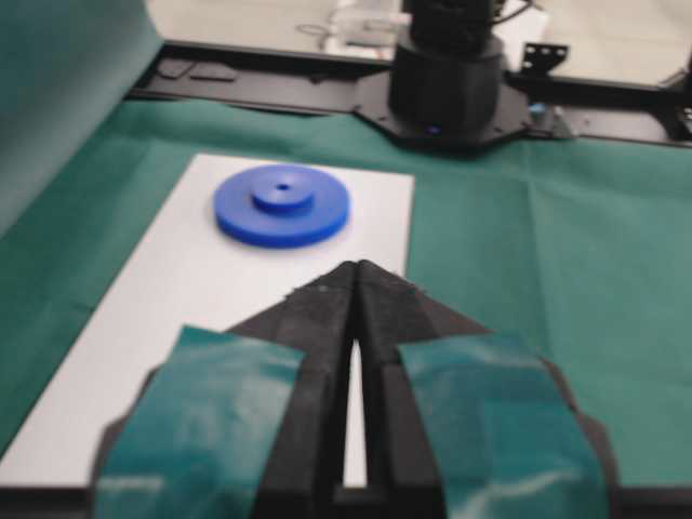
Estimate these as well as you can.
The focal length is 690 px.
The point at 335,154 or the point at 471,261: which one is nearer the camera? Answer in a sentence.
Pretty sure it's the point at 471,261.
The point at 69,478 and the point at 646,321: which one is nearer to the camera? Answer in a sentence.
The closer one is the point at 69,478.
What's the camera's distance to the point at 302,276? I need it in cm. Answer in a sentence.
I'd estimate 55.4 centimeters.
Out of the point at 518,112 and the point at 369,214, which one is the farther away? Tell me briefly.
Looks like the point at 518,112.
